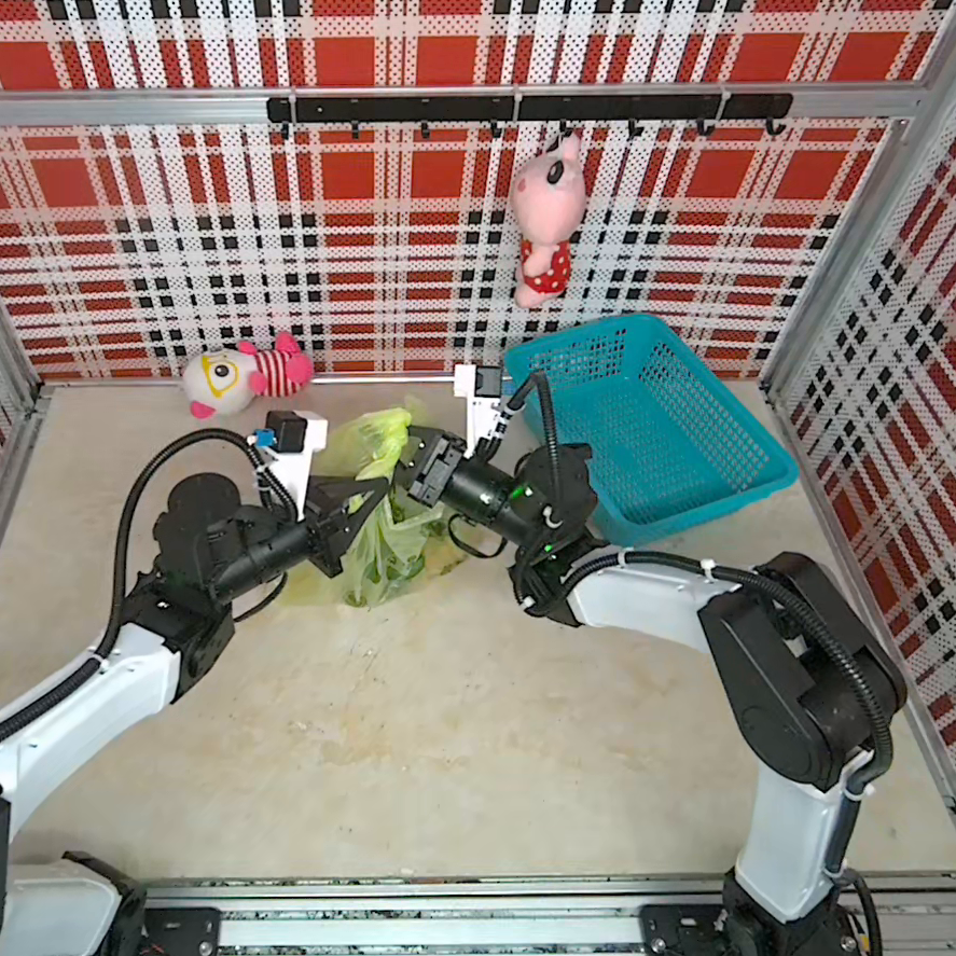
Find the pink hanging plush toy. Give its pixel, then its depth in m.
(545, 193), 0.923 m
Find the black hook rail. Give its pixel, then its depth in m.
(631, 110), 0.894 m
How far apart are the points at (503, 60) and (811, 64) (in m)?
0.351
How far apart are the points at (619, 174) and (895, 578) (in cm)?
62.5
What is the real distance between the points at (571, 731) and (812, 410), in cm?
65.3
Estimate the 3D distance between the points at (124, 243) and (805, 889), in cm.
103.9
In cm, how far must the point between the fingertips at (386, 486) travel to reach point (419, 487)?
3.6
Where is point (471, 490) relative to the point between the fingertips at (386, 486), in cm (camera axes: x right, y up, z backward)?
8.2, -0.4, 0.5
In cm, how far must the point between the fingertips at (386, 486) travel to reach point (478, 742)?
33.4
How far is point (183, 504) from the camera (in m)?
0.617
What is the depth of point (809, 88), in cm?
90.5
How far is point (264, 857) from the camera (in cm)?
81.0
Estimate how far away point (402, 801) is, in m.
0.838
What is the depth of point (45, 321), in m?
1.186
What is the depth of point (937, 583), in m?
0.933
